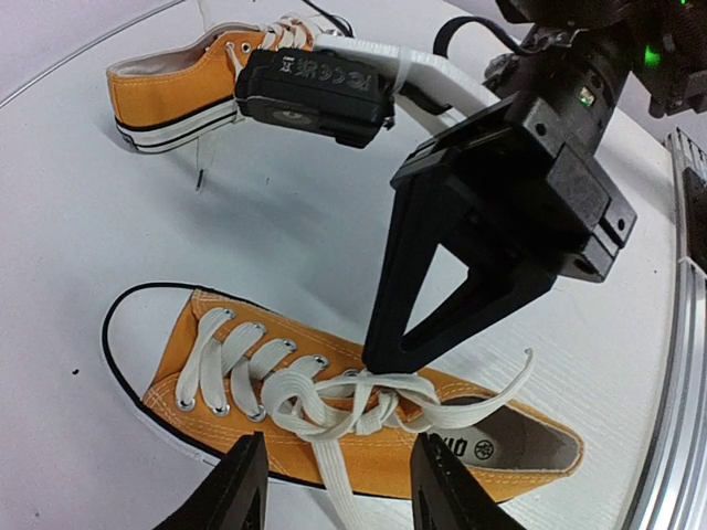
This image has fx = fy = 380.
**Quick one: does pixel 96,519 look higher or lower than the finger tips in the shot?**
lower

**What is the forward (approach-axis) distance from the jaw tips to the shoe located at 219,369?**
5.8 centimeters

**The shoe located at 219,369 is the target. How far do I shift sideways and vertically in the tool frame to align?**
5.6 centimeters to the left, 2.5 centimeters down

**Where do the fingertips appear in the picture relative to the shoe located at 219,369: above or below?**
below

